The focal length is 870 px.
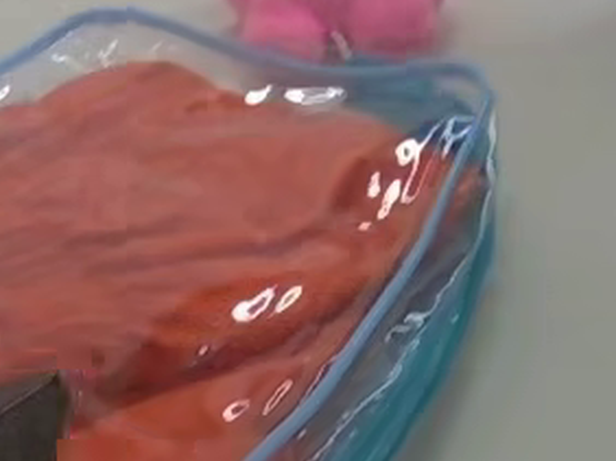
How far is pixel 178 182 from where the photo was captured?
251 millimetres

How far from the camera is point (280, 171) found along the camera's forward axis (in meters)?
0.257

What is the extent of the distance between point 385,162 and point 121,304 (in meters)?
0.093

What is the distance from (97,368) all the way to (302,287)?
5.5 centimetres

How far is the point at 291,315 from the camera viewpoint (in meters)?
0.205

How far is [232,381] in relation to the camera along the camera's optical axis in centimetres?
19.0

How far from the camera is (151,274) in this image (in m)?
0.216

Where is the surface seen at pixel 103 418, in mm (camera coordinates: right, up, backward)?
(-44, -41, -181)

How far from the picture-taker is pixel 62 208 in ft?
0.780

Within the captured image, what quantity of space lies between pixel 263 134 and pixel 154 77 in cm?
5.8

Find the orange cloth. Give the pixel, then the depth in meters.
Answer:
(70, 250), 0.223 meters

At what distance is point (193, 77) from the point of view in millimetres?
309

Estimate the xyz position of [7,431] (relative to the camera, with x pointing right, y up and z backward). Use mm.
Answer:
(-29, -19, -79)

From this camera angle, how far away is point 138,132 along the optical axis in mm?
274

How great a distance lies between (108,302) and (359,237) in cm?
7.0
